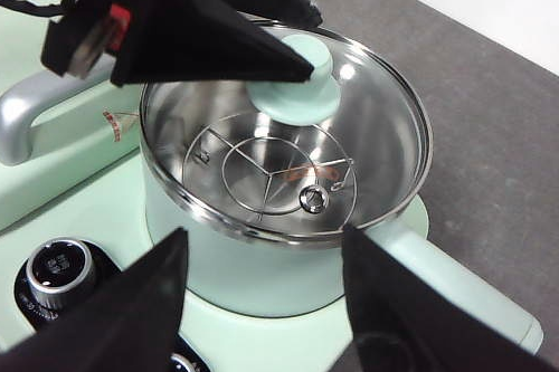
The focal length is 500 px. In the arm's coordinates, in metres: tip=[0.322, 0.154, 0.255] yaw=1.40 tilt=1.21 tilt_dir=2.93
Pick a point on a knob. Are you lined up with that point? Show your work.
Knob: pixel (59, 268)
Going straight down, the gripper lands: below the image
Offset right in the image ~ -0.093 m
Offset up in the image ~ 0.075 m
Image right, in the arm's axes = (cos(yaw), sin(yaw)) = (cos(1.40), sin(1.40)) = (0.170, 0.985)
Image up, in the arm's axes = (-sin(yaw), cos(yaw)) = (-0.985, 0.170)
Move = offset right * image right + offset up * image up = -0.093 * (0.170, 0.985) + 0.075 * (-0.985, 0.170) = (-0.090, -0.079) m
New position = tip + move = (0.322, 0.154) + (-0.090, -0.079) = (0.232, 0.075) m
Distance to move = sqrt((-0.090)**2 + (-0.079)**2) = 0.120 m
Lined up (within 0.02 m)? 0.120 >= 0.02, so no
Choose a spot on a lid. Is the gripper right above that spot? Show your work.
Lid: pixel (278, 162)
Going straight down, the gripper lands: below the image
Offset right in the image ~ 0.023 m
Offset up in the image ~ 0.154 m
Image right, in the arm's axes = (cos(yaw), sin(yaw)) = (cos(1.40), sin(1.40)) = (0.170, 0.985)
Image up, in the arm's axes = (-sin(yaw), cos(yaw)) = (-0.985, 0.170)
Move = offset right * image right + offset up * image up = 0.023 * (0.170, 0.985) + 0.154 * (-0.985, 0.170) = (-0.148, 0.049) m
New position = tip + move = (0.322, 0.154) + (-0.148, 0.049) = (0.174, 0.203) m
Distance to move = sqrt((-0.148)**2 + 0.049**2) = 0.156 m
Lined up (within 0.02 m)? 0.156 >= 0.02, so no
